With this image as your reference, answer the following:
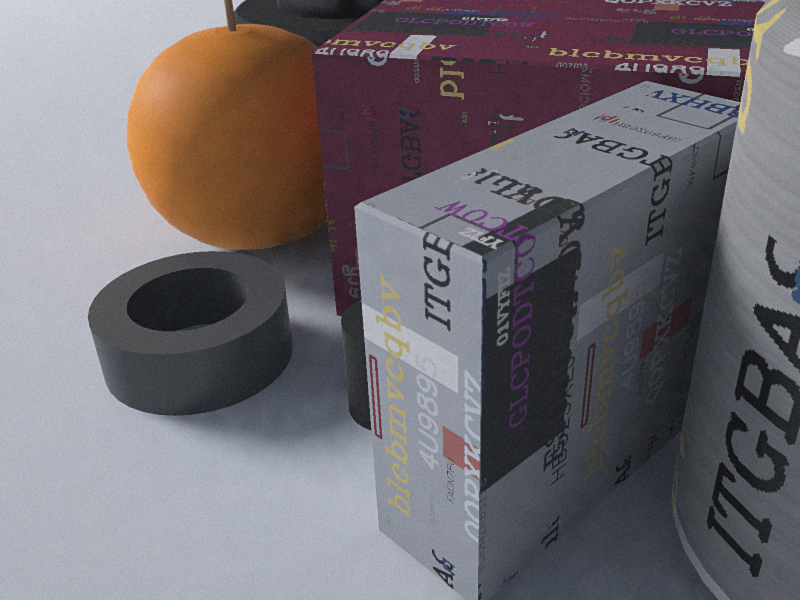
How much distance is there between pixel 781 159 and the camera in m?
0.115

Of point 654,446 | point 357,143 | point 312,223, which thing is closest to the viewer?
point 654,446

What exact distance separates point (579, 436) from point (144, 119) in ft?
0.532

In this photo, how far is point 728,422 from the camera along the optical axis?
13.9cm

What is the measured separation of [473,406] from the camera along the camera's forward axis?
5.28 inches

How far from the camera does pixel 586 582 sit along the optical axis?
16.4cm

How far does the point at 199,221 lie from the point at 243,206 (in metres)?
0.016

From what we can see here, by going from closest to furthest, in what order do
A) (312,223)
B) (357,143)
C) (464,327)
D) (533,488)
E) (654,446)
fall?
(464,327), (533,488), (654,446), (357,143), (312,223)

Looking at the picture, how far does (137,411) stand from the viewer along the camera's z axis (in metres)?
0.214

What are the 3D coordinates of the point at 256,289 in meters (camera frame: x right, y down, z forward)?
(-0.039, -0.003, 0.226)

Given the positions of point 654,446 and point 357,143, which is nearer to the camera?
point 654,446

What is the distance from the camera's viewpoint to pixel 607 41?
202 mm

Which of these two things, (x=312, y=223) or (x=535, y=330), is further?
(x=312, y=223)

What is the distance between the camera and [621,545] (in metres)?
0.171

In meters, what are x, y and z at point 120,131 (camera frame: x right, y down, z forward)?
(-0.129, -0.078, 0.389)

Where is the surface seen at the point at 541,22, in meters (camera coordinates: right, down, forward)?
(0.037, -0.072, 0.220)

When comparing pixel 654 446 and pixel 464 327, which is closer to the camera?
pixel 464 327

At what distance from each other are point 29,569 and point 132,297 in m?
0.078

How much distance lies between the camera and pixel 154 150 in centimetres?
24.8

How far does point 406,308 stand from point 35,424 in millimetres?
123

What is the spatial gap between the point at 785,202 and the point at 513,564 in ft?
0.280

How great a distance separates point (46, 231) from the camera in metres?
0.304

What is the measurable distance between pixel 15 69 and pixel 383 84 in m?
0.361
